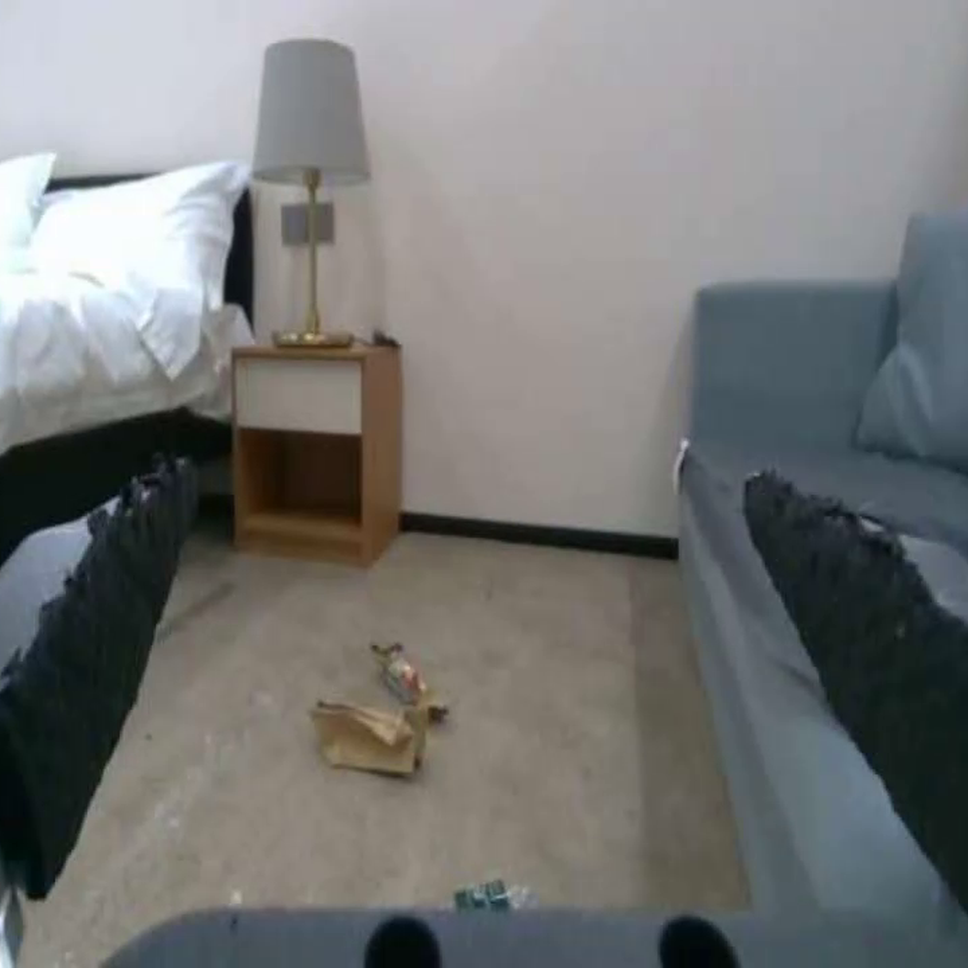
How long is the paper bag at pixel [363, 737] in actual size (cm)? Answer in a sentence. The real-world length of the paper bag at pixel [363, 737] comes to approximately 17.2 cm.
